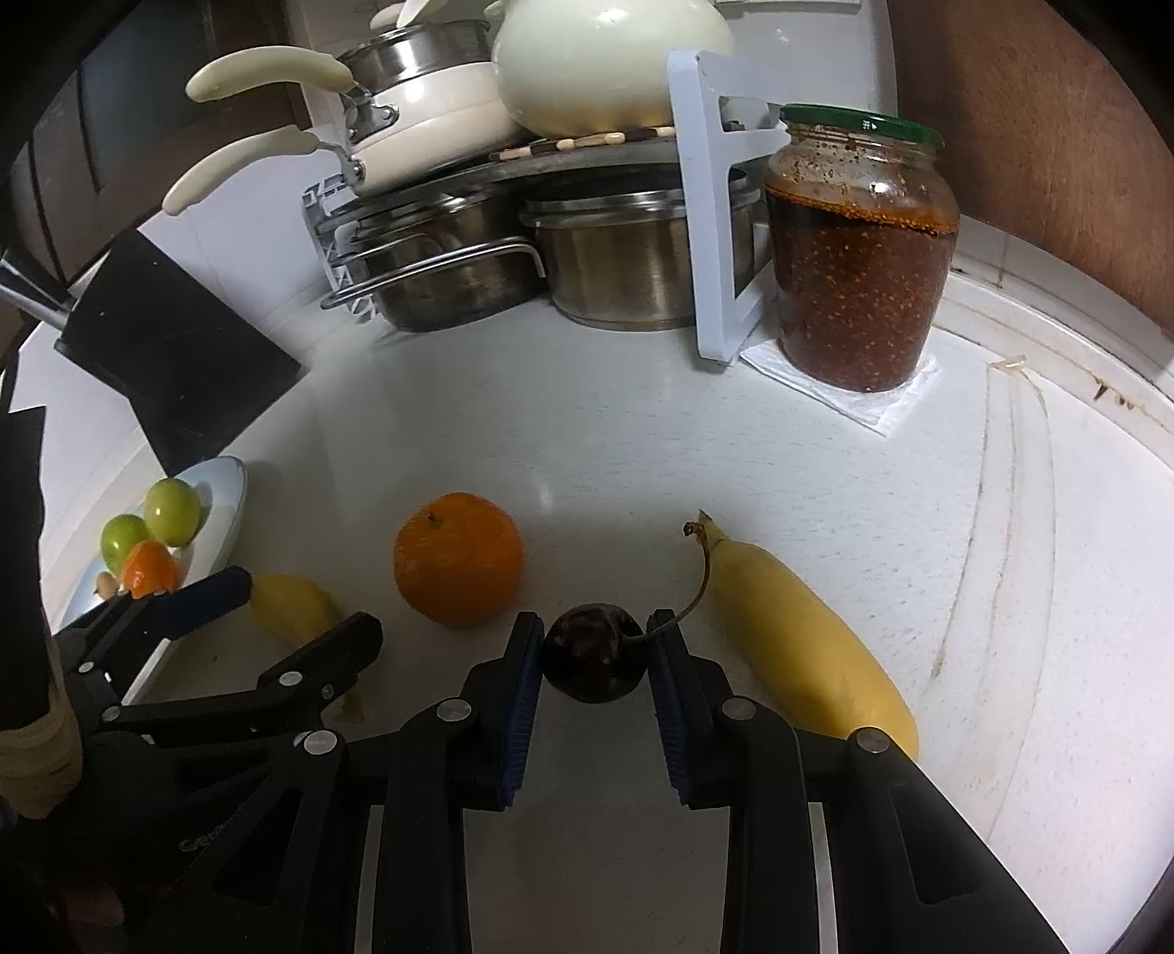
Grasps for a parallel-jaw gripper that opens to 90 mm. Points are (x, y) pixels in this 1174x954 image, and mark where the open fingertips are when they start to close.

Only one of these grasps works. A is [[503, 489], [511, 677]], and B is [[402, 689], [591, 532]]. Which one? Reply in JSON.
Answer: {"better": "A", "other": "slips"}

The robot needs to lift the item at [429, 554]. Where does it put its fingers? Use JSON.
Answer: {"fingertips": [[378, 647], [555, 505]]}

